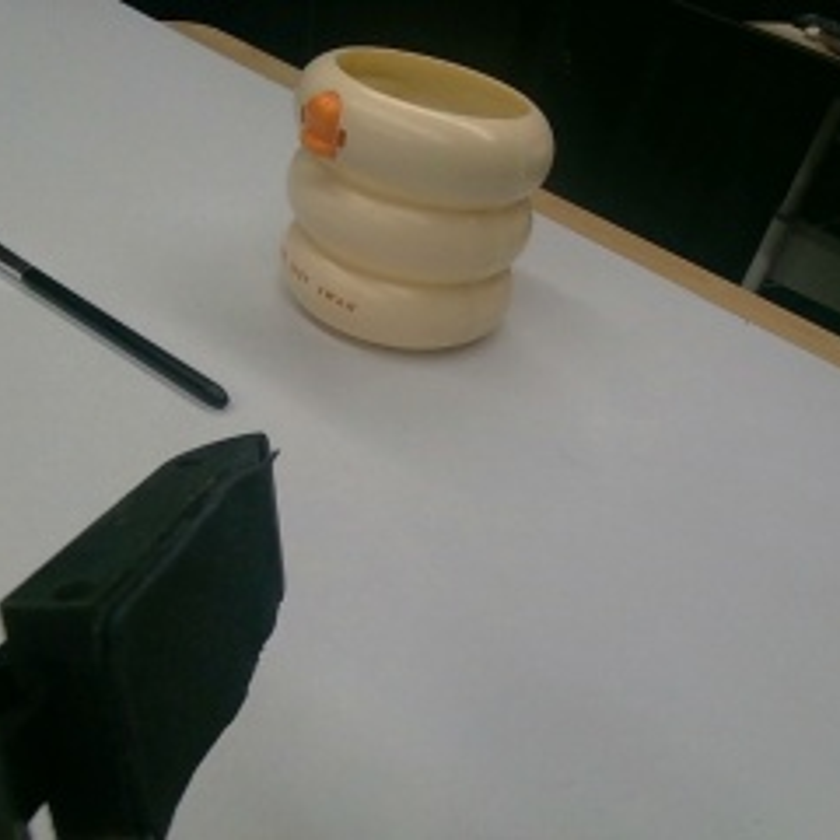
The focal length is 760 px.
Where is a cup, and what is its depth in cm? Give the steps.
Position in the image: (411, 194)
Endpoints: (287, 189), (531, 209)
Size in the image = sqrt((531 - 287)^2 + (209 - 189)^2) = 245 px
True size ≈ 9.7 cm
Depth = focal length * true size / size in the image = 760 * 9.7 / 245 = 30.1 cm
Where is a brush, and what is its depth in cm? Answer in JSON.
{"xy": [85, 313], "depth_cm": 28.1}
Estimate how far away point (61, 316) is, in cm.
28.1
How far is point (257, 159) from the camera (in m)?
0.448
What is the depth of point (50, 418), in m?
0.241
